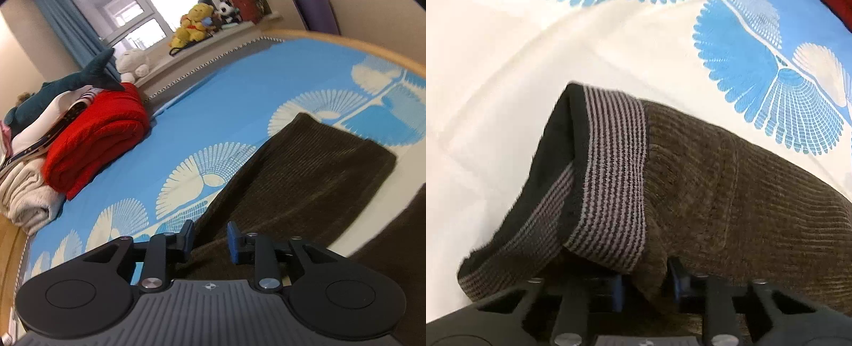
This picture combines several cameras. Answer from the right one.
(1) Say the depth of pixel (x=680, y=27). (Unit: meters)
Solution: approx. 0.280 meters
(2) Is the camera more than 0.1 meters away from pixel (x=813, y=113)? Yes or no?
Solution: yes
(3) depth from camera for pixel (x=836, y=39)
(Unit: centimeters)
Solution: approx. 39.3 centimeters
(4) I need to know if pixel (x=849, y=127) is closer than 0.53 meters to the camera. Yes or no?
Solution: yes
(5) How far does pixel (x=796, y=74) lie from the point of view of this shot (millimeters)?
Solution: approx. 316 millimeters
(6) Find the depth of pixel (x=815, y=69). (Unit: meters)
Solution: approx. 0.335 meters
